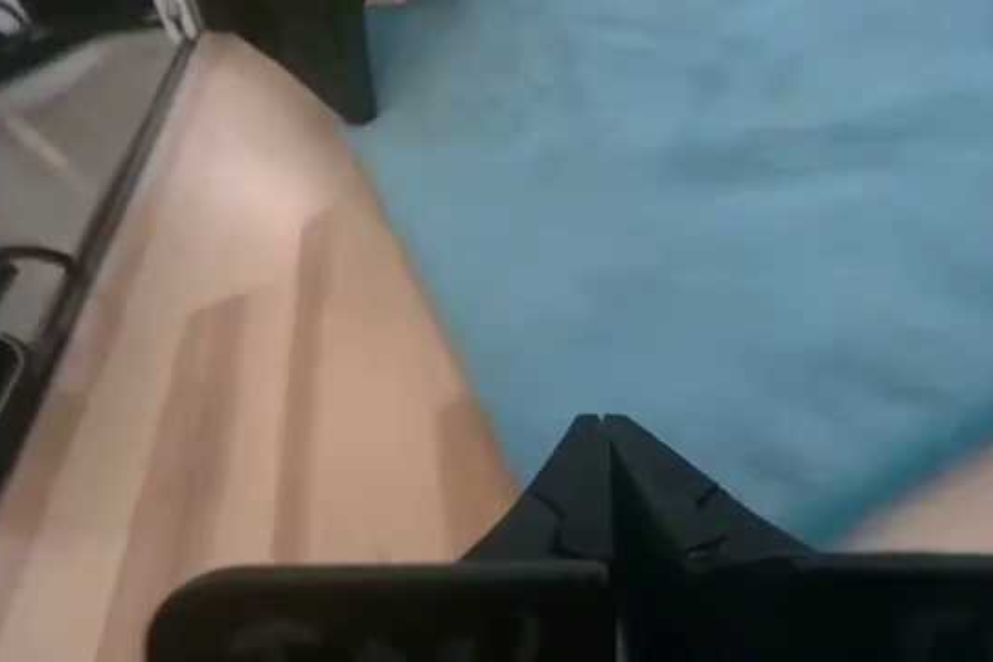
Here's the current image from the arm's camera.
Across and up/down, how far is the blue towel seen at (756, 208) from where the TCP is pointing?
1. left by 0.044 meters and up by 0.032 meters
2. right by 0.044 meters and up by 0.032 meters
3. left by 0.044 meters and down by 0.032 meters
4. right by 0.044 meters and down by 0.032 meters
2.
Along the tool's pointing axis, how far past the tip is the blue towel?
1. 0.058 meters
2. 0.039 meters
3. 0.132 meters
4. 0.087 meters
1.
